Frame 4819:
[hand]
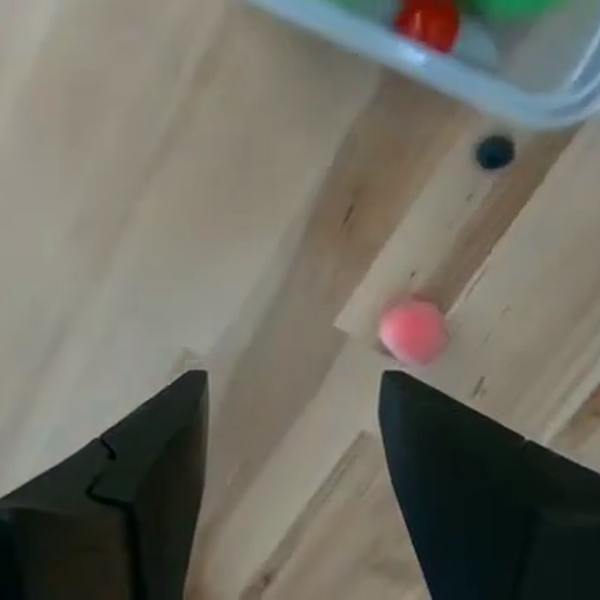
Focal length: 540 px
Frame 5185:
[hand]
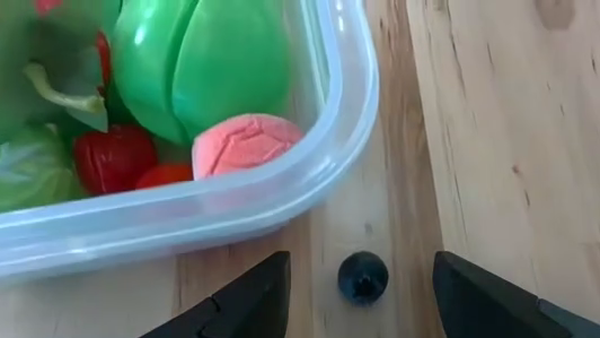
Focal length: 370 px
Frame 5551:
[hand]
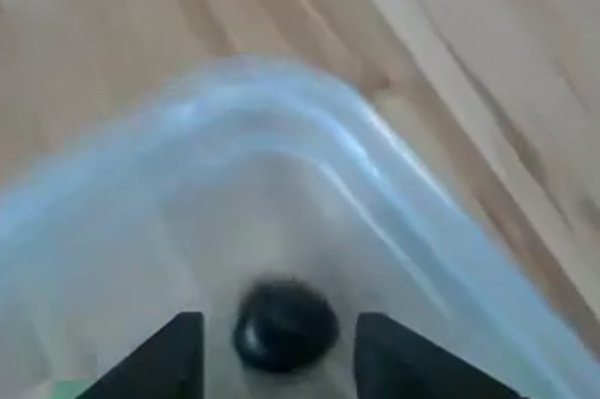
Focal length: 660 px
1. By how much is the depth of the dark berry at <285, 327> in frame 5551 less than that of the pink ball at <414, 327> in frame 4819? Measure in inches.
3.7
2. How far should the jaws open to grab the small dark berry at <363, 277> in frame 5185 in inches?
0.6
